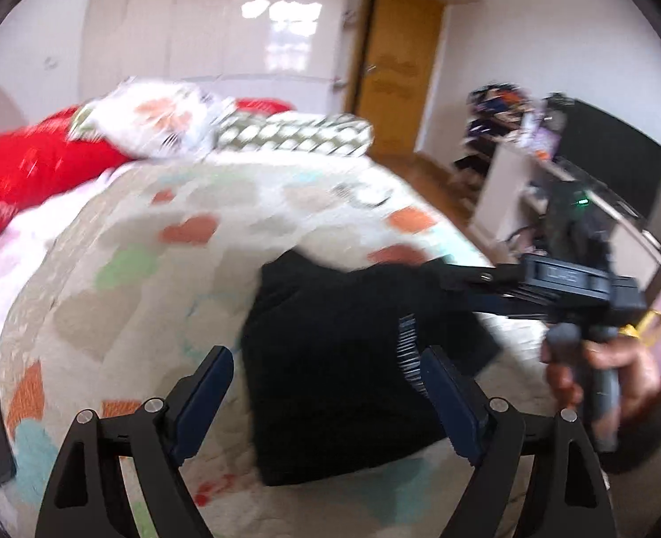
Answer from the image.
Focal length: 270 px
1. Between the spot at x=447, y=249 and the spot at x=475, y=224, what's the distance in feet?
4.9 ft.
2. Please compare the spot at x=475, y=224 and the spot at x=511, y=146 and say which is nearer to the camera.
The spot at x=511, y=146.
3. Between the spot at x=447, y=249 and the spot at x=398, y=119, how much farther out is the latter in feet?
7.3 ft.
